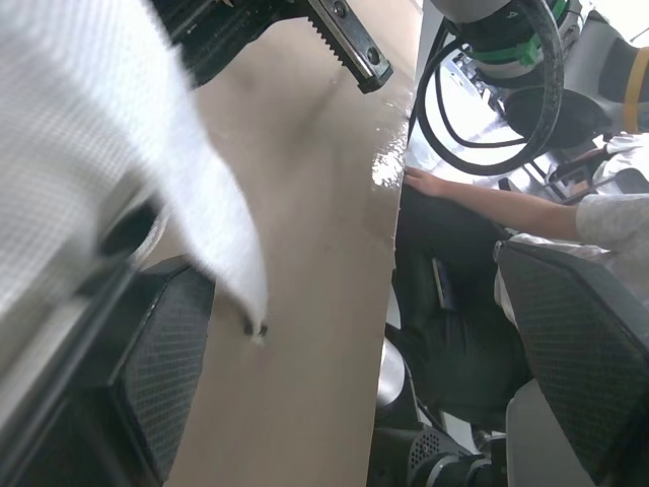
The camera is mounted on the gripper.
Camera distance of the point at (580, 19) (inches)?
roughly 8.5 in
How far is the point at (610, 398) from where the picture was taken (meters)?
roughly 0.061 m
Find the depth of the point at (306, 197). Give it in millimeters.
roughly 185 mm
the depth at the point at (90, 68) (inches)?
roughly 2.7 in
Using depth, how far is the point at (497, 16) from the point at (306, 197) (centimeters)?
roughly 13.6 cm
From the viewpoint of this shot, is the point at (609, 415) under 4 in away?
yes
